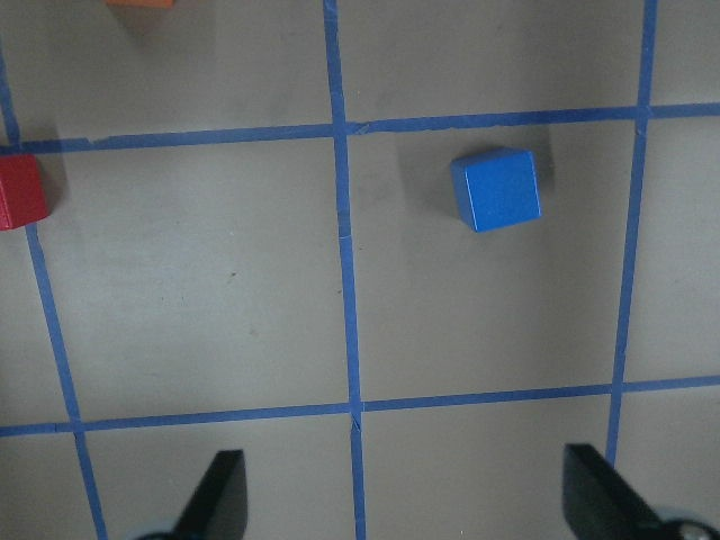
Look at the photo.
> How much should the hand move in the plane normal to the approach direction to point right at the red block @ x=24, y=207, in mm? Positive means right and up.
[-257, 78]
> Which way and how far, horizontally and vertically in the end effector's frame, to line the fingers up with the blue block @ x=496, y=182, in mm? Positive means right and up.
[82, 95]
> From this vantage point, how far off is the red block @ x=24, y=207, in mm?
377
